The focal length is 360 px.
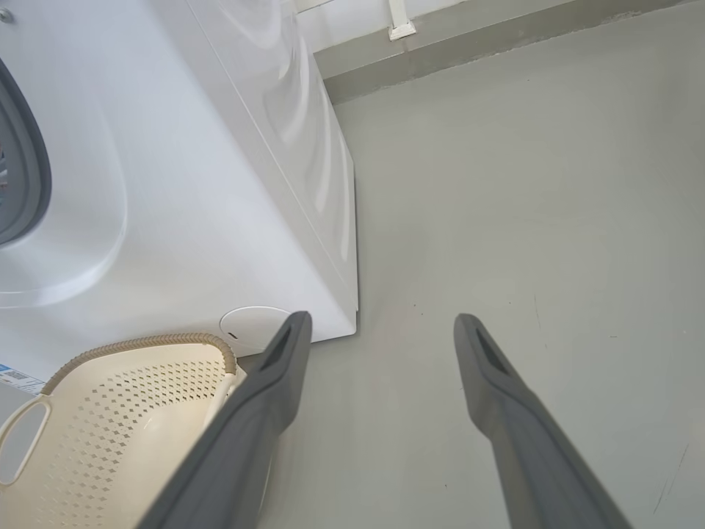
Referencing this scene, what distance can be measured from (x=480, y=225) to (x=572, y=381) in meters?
0.252

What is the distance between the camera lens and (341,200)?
0.537 m

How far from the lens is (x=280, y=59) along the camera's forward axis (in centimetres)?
39.4

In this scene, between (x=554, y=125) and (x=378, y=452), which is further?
(x=554, y=125)

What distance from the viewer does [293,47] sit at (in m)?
0.448

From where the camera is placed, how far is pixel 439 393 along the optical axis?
0.383 metres

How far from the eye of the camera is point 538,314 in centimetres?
39.9

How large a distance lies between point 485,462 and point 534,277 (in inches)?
8.83

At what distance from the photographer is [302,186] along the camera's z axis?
14.93 inches

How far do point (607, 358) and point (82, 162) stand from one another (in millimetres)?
504

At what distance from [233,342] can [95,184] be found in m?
0.237

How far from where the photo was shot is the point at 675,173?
0.455m

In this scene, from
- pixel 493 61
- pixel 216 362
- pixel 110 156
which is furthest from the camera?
pixel 493 61

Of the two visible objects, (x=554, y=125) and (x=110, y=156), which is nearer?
(x=110, y=156)

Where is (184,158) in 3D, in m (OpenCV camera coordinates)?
(-0.124, -0.079, 0.270)

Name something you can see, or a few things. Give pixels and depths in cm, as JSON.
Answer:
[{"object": "grey skirting strip", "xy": [490, 40], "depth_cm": 85.7}]

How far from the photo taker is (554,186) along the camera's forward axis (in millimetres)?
519

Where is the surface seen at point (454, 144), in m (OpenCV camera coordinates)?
(0.197, -0.232, 0.683)
